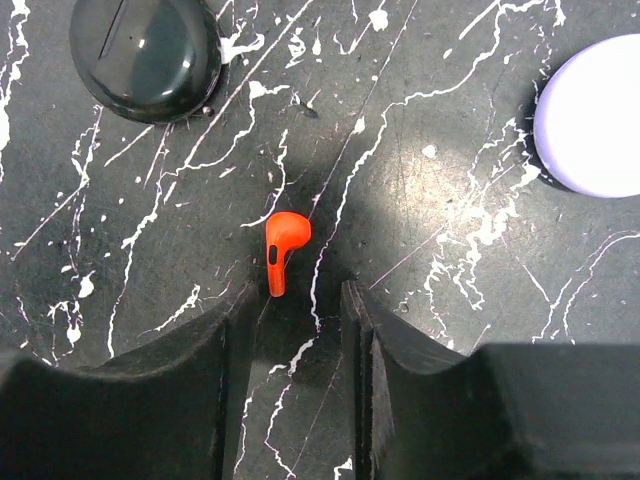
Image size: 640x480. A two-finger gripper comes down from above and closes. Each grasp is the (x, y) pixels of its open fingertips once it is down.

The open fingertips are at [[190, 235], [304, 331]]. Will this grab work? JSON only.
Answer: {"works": false, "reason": "slips"}

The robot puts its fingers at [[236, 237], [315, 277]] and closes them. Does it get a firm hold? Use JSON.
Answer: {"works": true}

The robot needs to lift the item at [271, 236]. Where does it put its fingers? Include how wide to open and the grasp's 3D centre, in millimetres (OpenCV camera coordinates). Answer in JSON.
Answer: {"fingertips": [[226, 191], [340, 293]], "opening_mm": 58, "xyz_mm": [-14, 0, 149]}

